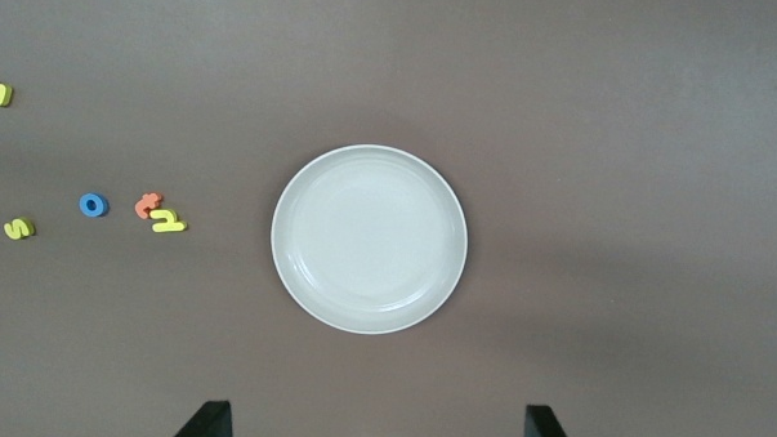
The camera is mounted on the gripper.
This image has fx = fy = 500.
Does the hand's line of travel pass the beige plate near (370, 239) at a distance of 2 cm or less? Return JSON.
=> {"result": false}
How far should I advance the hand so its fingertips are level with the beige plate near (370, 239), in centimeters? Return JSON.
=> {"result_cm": 36.5}
